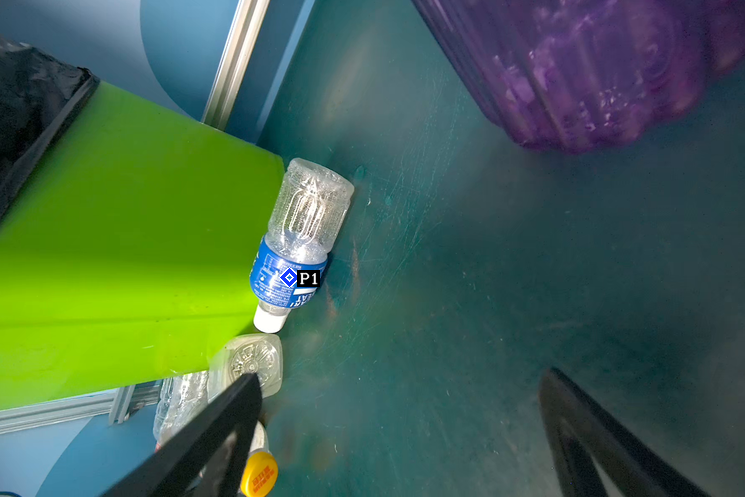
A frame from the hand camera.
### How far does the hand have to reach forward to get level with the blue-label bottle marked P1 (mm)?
145

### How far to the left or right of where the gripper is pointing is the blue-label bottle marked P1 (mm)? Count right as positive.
-88

